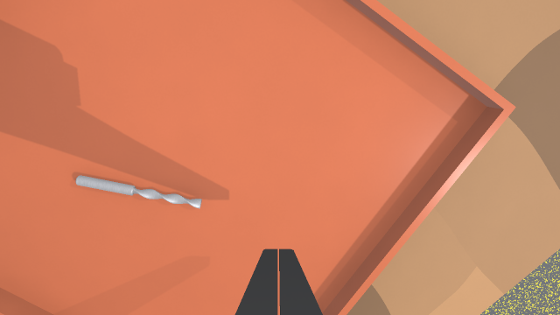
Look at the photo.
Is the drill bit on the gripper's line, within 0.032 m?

nope

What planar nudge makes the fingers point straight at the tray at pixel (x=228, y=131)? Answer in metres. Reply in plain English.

To point right at the tray, I need to shift 0.022 m left and 0.044 m up.

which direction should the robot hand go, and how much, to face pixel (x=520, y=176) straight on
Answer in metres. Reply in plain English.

Depth aside, aligning with pixel (x=520, y=176) needs a move of 0.118 m right and 0.021 m up.

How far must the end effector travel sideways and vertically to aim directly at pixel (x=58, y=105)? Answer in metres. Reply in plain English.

Lining the jaws up with pixel (x=58, y=105) requires a translation of 0.097 m left and 0.056 m up.

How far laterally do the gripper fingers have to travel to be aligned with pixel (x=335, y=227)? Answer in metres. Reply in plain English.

The side-to-side move that centers the gripper on pixel (x=335, y=227) is 0.028 m right.

